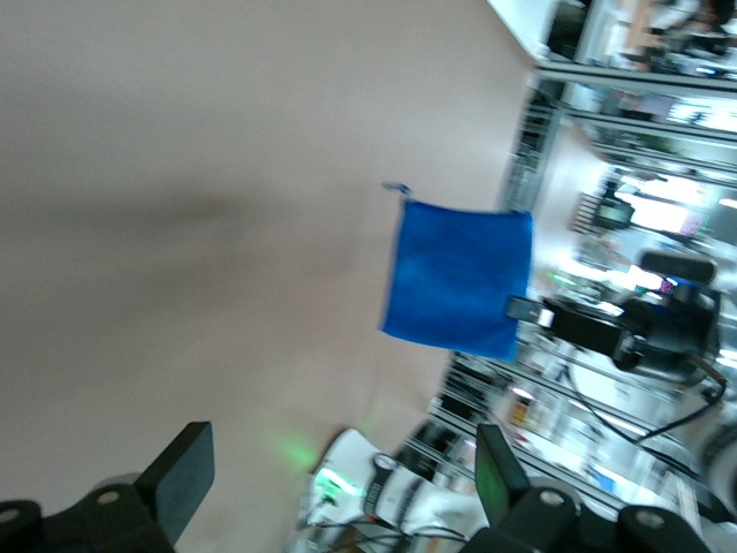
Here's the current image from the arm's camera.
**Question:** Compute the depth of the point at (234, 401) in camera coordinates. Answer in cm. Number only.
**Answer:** 63.0

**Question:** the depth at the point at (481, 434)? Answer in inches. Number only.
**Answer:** 5.5

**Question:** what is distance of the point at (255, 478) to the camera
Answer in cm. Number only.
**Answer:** 74.3

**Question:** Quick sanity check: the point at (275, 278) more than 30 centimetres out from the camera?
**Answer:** yes

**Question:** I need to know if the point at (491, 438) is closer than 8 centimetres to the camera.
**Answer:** no

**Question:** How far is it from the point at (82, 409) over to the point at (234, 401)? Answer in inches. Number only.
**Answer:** 8.6

